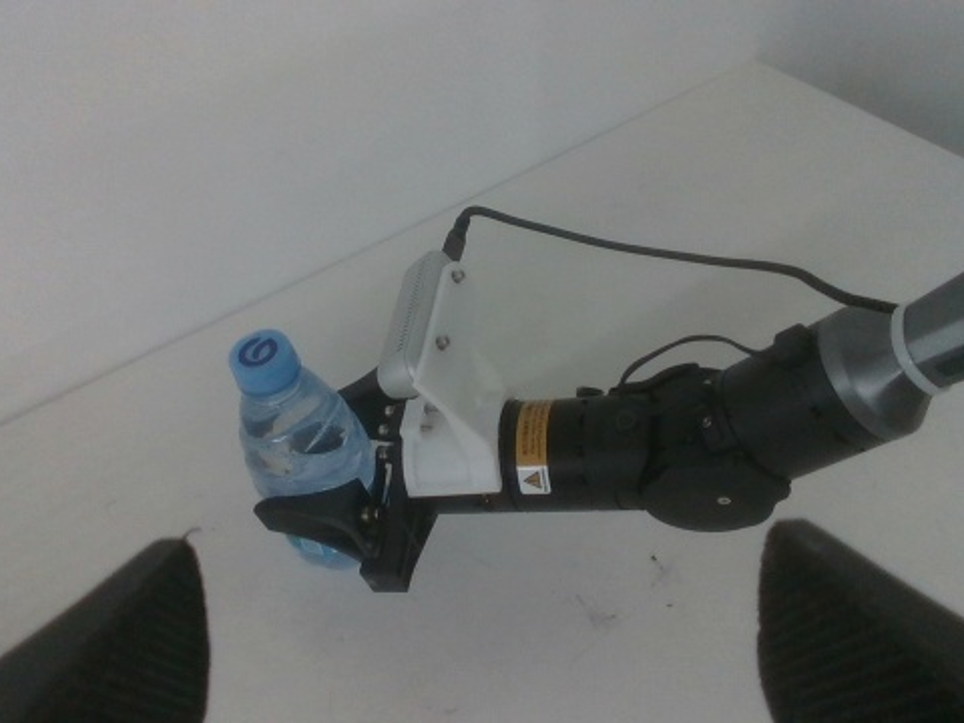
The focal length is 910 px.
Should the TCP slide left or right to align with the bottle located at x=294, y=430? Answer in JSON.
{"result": "left"}
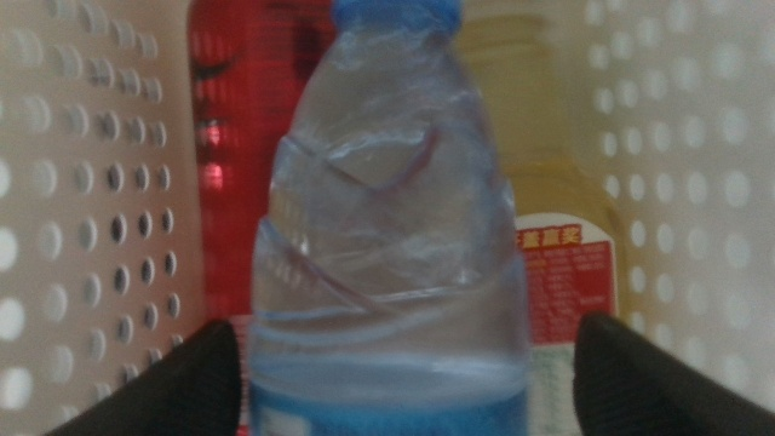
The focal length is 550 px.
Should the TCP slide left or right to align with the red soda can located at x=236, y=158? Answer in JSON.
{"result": "left"}
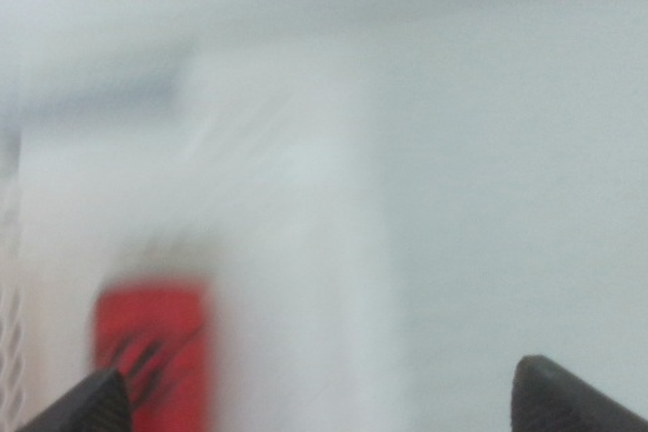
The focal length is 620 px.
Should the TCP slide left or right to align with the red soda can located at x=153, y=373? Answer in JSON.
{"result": "left"}
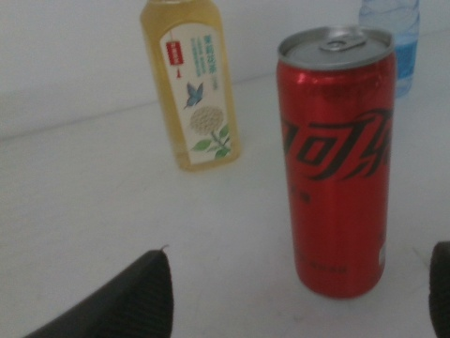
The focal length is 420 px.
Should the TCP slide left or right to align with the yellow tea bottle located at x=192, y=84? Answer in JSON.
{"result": "left"}
